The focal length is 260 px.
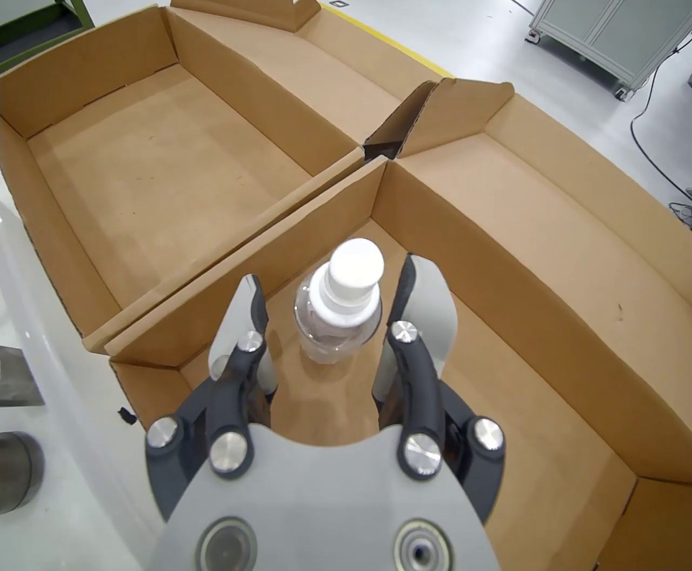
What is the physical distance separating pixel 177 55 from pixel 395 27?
6.554 feet

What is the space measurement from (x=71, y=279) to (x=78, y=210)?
10.9cm

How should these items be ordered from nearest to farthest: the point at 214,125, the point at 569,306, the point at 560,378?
the point at 569,306
the point at 560,378
the point at 214,125

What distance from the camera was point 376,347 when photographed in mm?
196

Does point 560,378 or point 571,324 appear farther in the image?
point 560,378

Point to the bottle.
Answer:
(335, 338)

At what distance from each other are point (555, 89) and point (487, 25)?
0.834 metres

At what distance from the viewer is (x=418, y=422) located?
6.3 cm

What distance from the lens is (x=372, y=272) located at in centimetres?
7.1

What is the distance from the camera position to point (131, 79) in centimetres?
29.1

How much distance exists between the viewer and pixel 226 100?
28.5 cm

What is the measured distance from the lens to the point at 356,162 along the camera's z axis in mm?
182

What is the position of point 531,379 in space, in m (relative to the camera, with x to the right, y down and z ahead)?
(0.154, 0.083, 0.194)

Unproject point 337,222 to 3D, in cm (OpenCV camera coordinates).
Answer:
(0.0, -3.9, 19.7)

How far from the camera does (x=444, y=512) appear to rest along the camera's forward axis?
47 millimetres

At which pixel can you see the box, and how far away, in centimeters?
(541, 261), 16.6 centimeters

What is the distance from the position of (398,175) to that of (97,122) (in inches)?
13.03

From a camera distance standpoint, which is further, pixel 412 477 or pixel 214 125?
pixel 214 125

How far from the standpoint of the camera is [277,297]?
20.6 centimetres
